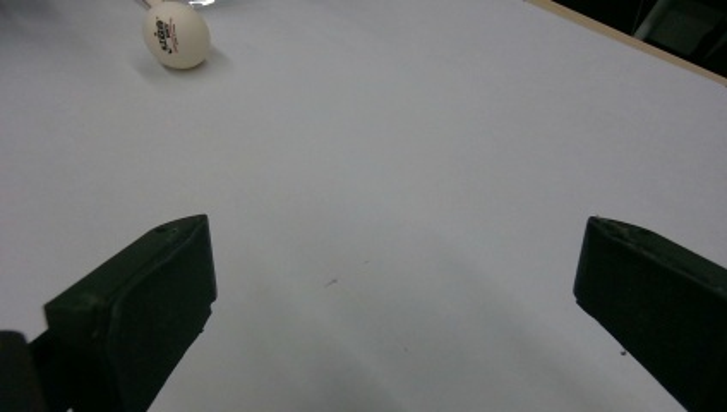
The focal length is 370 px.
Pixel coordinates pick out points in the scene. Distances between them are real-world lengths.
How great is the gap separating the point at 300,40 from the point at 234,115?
0.104 metres

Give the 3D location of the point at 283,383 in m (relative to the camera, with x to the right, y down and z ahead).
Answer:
(-0.029, 0.066, 0.137)

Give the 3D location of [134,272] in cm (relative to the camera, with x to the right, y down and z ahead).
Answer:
(-3.8, 1.1, 6.2)

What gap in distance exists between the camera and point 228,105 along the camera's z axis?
0.762ft

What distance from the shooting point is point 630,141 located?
25.7cm

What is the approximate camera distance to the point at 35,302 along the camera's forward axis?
14.4cm

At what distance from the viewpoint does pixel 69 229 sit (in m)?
0.166

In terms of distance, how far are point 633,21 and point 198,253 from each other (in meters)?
1.994

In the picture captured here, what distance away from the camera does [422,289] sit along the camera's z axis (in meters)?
0.168

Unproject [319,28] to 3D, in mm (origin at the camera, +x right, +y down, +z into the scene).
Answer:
(-36, -147, 308)

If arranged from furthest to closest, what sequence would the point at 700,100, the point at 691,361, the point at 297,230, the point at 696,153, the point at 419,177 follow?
the point at 700,100, the point at 696,153, the point at 419,177, the point at 297,230, the point at 691,361

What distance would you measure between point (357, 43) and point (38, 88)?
0.214 meters

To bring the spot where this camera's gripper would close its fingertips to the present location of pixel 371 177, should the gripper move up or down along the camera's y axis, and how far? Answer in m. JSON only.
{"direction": "up", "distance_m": 0.022}

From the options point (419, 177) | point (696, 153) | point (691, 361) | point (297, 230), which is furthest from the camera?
point (696, 153)

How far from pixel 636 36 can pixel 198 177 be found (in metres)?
1.694

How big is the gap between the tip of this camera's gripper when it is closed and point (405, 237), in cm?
7.4

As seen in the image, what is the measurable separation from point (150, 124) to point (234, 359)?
148 mm

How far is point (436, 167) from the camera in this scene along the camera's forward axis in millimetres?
219

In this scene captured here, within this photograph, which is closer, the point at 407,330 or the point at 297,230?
the point at 407,330

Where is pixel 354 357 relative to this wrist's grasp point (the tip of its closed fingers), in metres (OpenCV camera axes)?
(-0.012, 0.053, 0.033)

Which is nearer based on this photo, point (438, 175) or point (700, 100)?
point (438, 175)

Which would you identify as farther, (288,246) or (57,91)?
(57,91)

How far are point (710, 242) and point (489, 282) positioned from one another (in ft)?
0.453

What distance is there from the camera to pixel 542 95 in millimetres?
282

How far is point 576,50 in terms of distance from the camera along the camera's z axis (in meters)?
0.338

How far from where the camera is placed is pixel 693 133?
0.272m

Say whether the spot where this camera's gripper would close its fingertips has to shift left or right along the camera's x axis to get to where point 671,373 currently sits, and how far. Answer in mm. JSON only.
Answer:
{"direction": "right", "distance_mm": 48}
